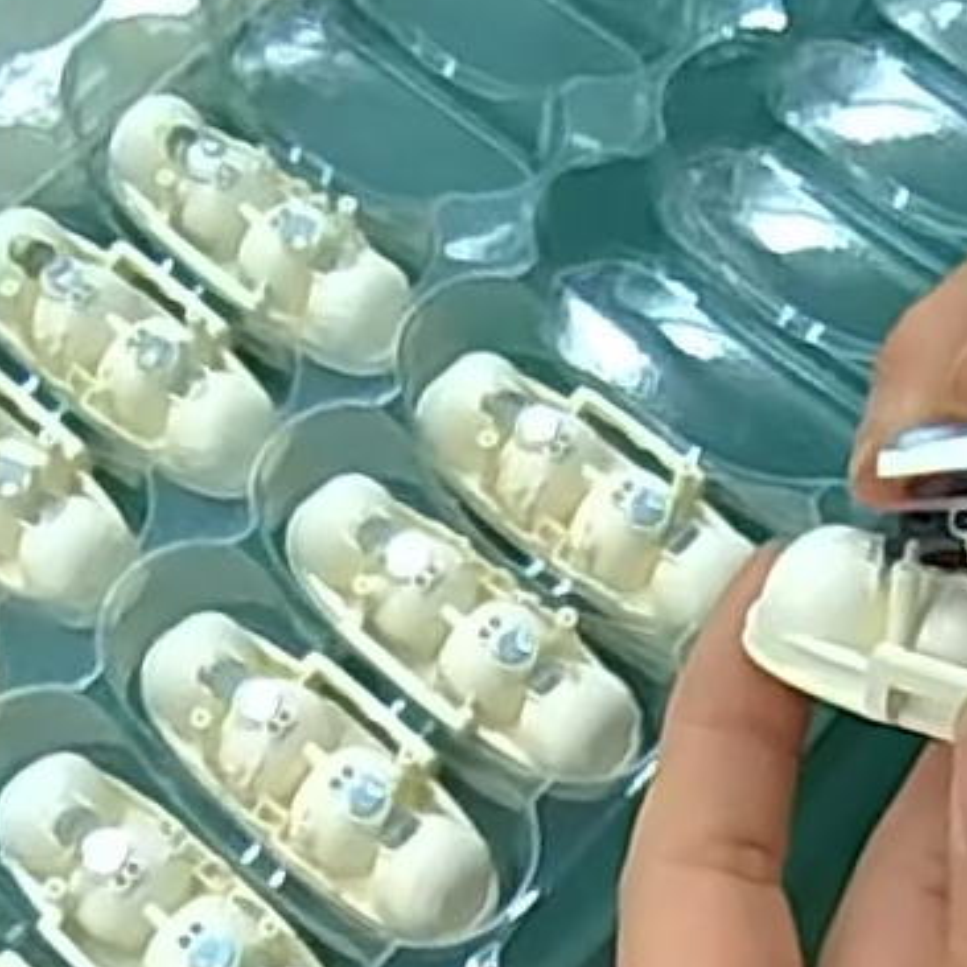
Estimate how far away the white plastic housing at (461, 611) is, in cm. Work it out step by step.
Endpoints: (293, 510), (633, 768)
Real size ≈ 6.5 cm
Apparent size = √((633 − 293)² + (768 − 510)²) = 427 px
Focal length ≈ 1790 px
Distance from the camera = focal length × real size ÷ apparent size = 1790 × 6.5 ÷ 427 = 27.2 cm
